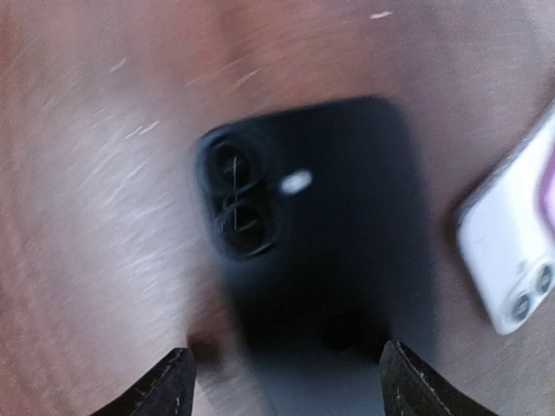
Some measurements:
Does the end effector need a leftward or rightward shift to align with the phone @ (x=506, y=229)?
Right.
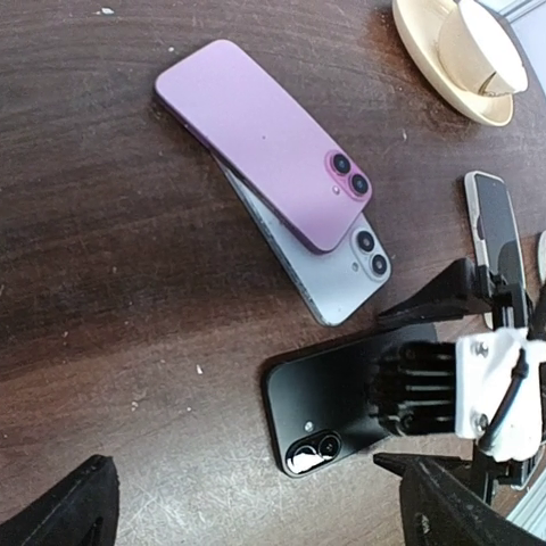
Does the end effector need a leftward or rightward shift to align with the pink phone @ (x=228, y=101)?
Left.
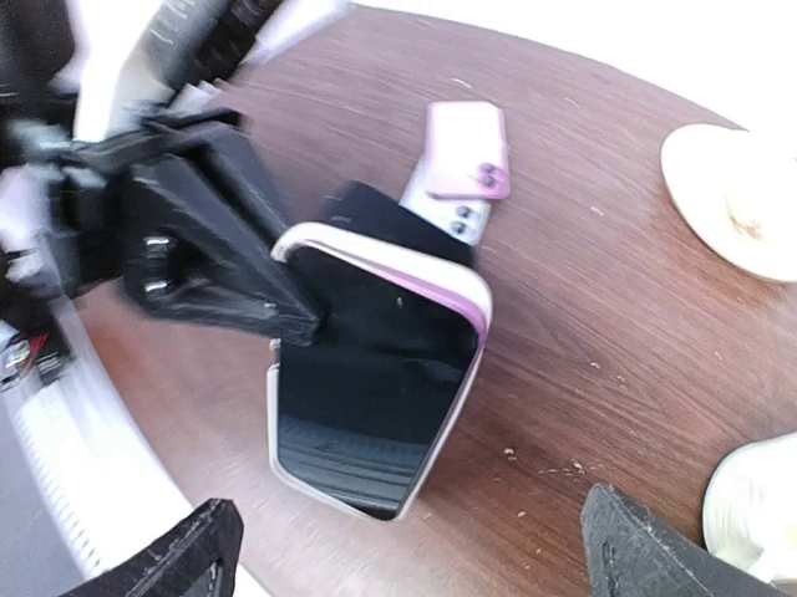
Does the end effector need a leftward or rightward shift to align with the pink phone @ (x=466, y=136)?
Right.
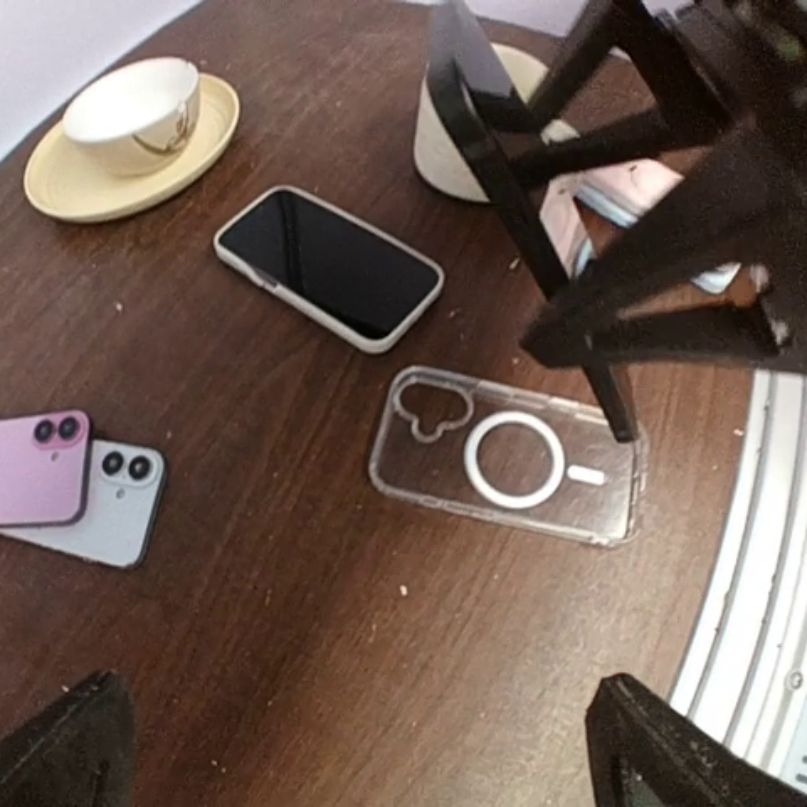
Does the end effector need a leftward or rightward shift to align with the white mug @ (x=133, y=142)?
Left.
